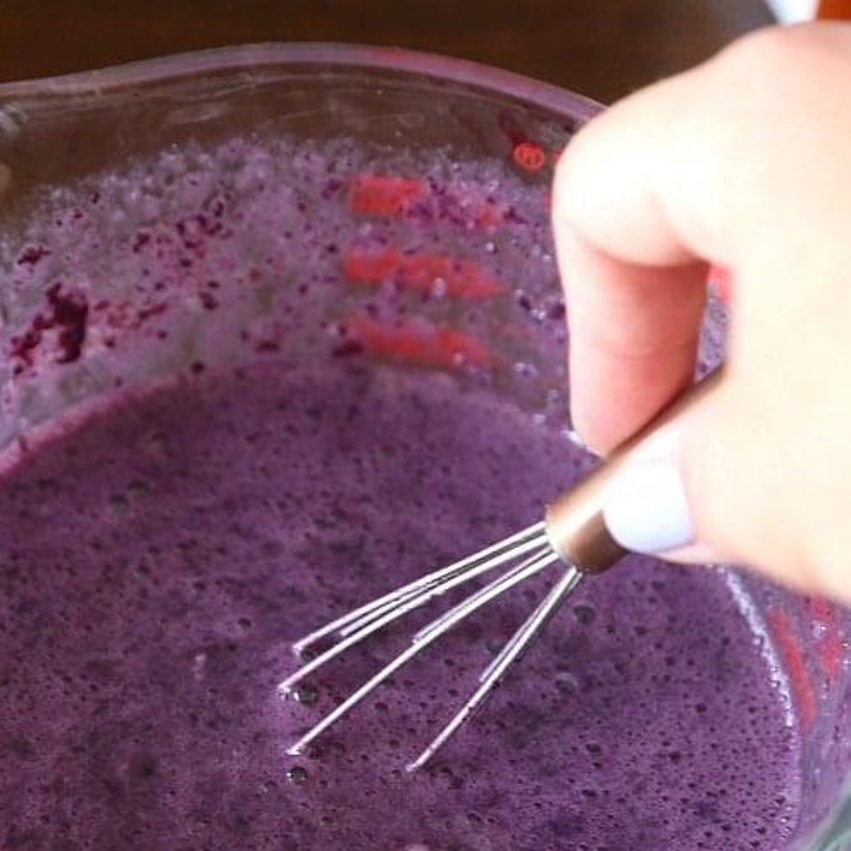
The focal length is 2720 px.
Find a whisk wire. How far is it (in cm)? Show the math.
Pixel: (440, 624)
Edges: (291, 748), (557, 555)
Size in the image = sqrt((557 - 291)^2 + (748 - 555)^2) = 329 px
Actual size: about 5.7 cm
Distance = focal length * actual size / size in the image = 2720 * 5.7 / 329 = 47.1 cm
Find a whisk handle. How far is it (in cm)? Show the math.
Pixel: (590, 491)
Edges: (560, 555), (715, 367)
Size in the image = sqrt((715 - 560)^2 + (555 - 367)^2) = 244 px
Actual size: about 3.8 cm
Distance = focal length * actual size / size in the image = 2720 * 3.8 / 244 = 42.4 cm
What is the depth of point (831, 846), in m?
0.371
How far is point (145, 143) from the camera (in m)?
0.503
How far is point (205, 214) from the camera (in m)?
0.526
